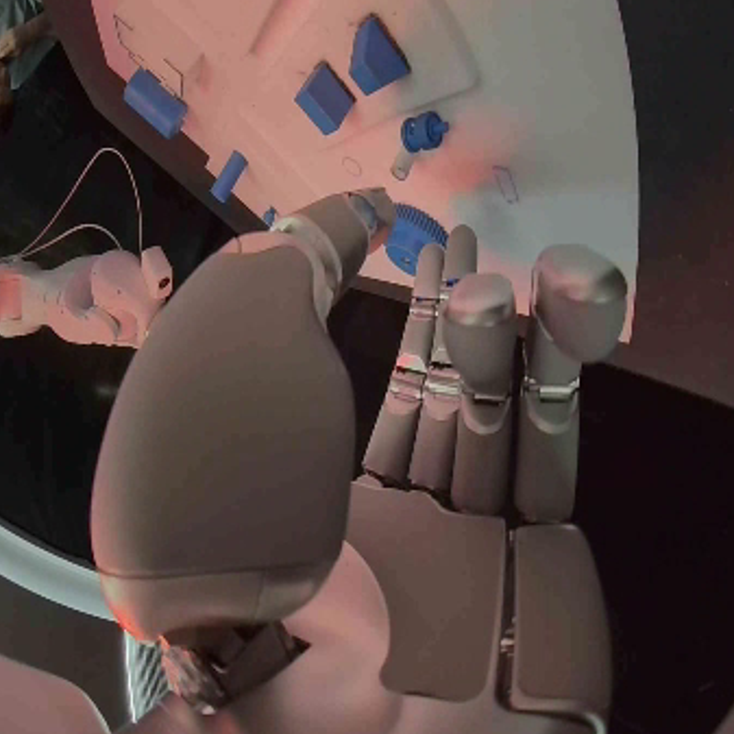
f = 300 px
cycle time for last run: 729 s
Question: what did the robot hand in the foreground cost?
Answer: Can't tell the price of the hand from a photo.

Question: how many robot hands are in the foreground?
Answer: just one

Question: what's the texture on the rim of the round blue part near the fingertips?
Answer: ridged, with teeth

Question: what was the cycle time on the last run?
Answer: 729 s

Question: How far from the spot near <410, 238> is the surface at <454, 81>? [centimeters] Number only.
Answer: 10.4

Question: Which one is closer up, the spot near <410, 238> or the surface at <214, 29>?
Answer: surface at <214, 29>

